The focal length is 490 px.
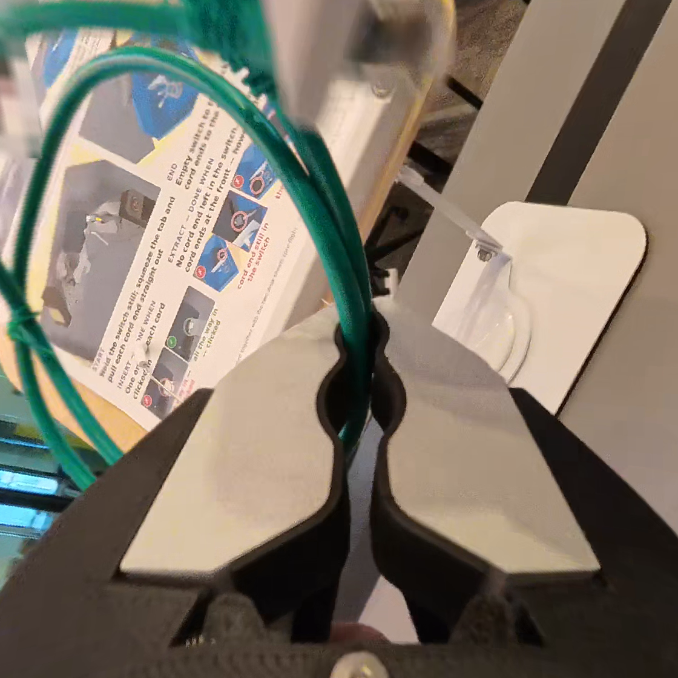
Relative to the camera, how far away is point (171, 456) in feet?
0.265

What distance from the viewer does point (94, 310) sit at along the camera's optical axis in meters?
0.327

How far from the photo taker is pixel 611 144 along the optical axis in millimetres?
330

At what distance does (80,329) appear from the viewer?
0.332 metres

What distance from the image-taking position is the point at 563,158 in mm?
367

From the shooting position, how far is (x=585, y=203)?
0.333 m

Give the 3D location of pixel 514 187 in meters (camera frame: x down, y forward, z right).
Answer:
(-0.129, 0.409, 0.150)

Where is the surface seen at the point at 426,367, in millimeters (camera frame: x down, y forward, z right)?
(6, 99, 18)

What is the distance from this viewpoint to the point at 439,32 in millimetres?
246

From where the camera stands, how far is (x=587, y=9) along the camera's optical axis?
403 millimetres

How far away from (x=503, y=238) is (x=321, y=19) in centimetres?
36.4

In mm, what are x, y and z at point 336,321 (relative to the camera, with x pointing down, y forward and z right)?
(-4, 114, 0)

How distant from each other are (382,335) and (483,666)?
0.073 m

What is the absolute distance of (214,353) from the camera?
287 mm
